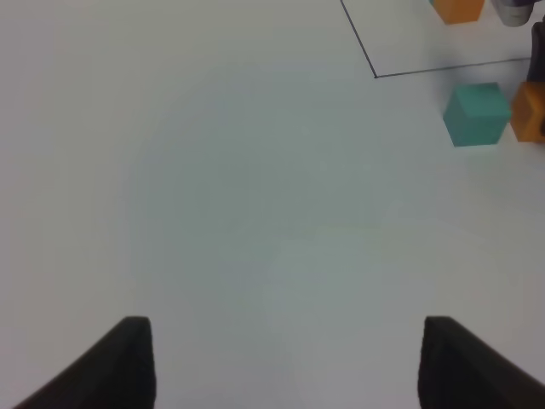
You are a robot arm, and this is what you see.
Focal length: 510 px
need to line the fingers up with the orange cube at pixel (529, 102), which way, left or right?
Right.
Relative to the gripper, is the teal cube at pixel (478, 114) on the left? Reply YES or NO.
NO.
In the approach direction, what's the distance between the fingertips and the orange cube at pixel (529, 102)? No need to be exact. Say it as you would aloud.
Fourteen inches.
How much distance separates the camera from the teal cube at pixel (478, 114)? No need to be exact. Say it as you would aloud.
Eighteen inches.
